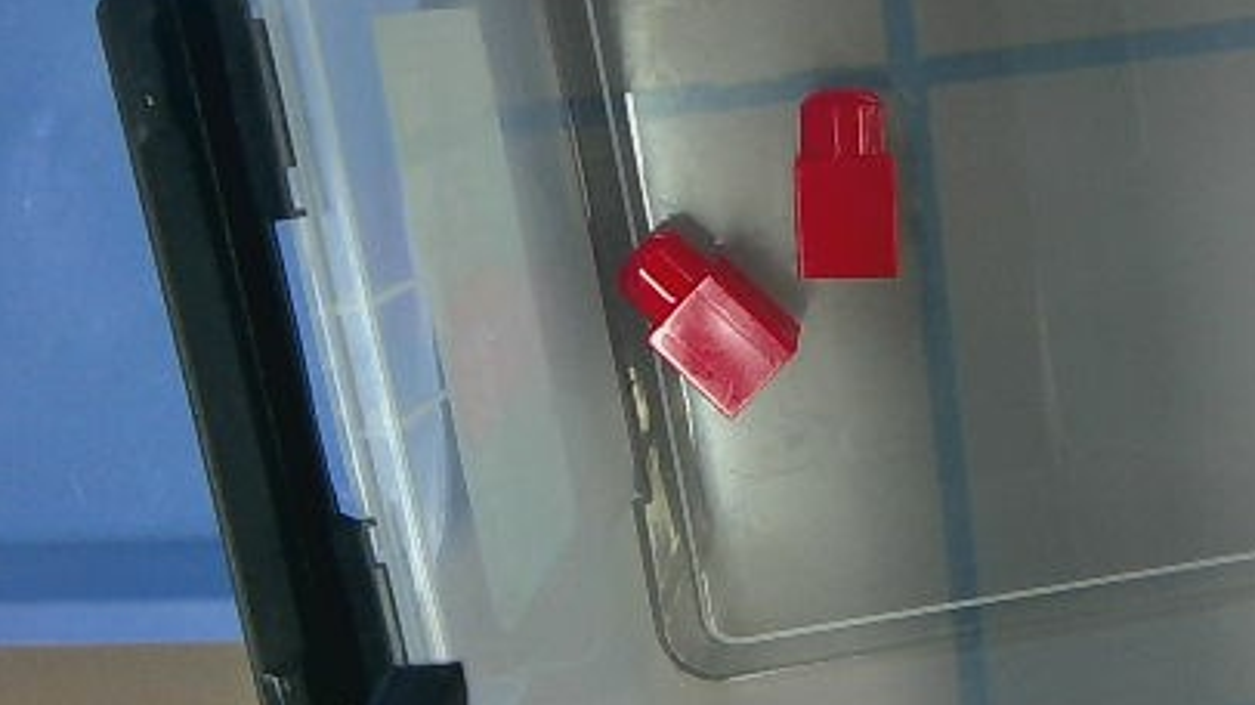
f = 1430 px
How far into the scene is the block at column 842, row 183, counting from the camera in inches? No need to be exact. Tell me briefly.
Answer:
17 inches or so.
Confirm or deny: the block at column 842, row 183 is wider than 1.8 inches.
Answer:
no
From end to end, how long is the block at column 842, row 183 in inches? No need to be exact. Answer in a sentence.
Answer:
It measures roughly 2 inches.
